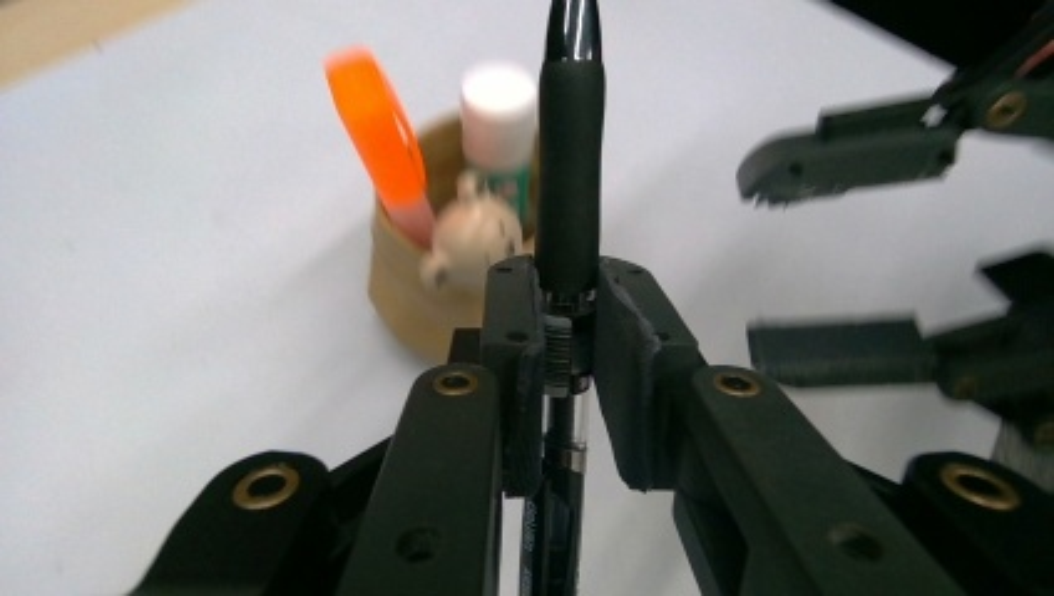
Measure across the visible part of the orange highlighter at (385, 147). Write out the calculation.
Real size ≈ 1.6 cm
Endpoints: (363, 158), (414, 134)
Apparent size = √((414 − 363)² + (158 − 134)²) = 56 px
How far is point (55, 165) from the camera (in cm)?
26.5
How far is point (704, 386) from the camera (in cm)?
7.4
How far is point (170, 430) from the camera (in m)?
0.215
